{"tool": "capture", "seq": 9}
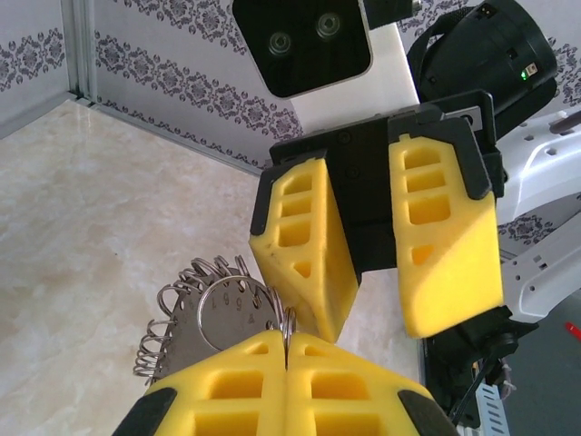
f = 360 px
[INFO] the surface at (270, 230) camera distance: 11.5 cm
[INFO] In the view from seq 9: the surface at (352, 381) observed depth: 7.2 cm
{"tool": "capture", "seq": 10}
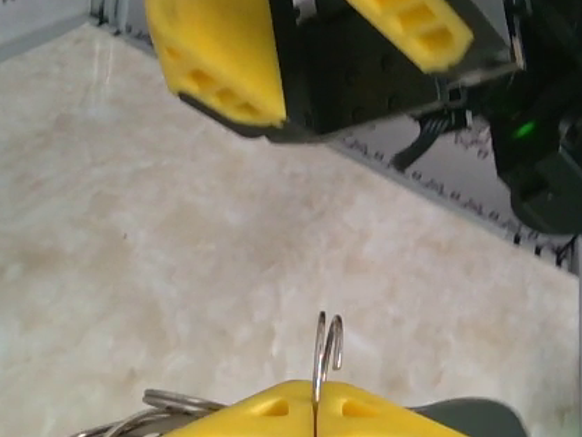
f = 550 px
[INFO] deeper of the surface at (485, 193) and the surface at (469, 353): the surface at (485, 193)
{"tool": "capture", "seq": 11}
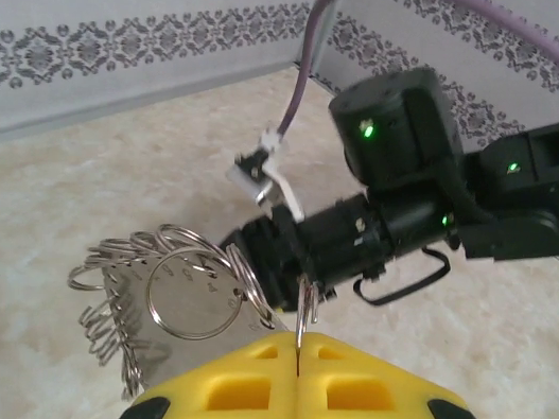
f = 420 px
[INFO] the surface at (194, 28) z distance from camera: 62.8 cm
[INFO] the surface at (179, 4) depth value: 58.3 cm
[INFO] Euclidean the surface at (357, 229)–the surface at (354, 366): 20.0 cm
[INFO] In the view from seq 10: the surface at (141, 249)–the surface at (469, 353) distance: 31.9 cm
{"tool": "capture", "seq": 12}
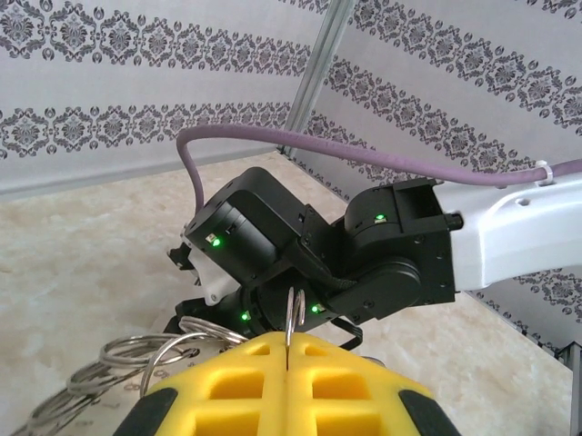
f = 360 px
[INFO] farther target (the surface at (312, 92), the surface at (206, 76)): the surface at (312, 92)
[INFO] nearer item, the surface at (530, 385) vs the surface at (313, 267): the surface at (313, 267)
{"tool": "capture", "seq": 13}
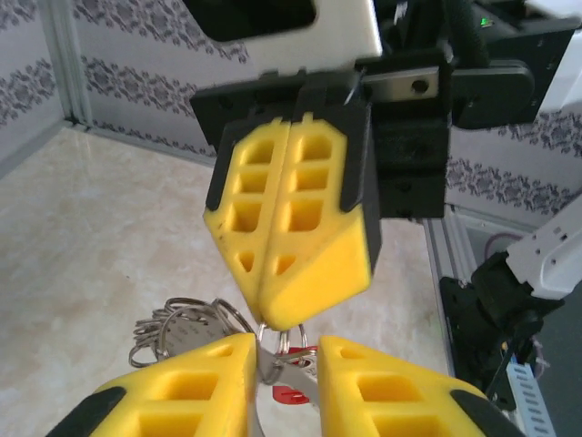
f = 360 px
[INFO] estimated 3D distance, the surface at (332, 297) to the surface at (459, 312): 49.4 cm
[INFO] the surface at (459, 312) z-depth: 52.3 cm
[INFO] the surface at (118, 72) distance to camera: 67.7 cm
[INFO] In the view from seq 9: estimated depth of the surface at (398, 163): 11.3 cm
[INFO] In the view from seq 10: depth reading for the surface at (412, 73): 19.0 cm
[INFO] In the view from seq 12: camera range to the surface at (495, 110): 63.8 cm
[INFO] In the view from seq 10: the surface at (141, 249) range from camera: 49.5 cm
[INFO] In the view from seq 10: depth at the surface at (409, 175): 76.4 cm
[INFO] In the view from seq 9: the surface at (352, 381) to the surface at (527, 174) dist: 23.9 cm
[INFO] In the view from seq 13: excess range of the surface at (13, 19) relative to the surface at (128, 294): 9.9 cm
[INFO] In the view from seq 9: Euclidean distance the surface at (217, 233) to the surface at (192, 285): 42.8 cm
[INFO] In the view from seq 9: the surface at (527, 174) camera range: 24.3 cm
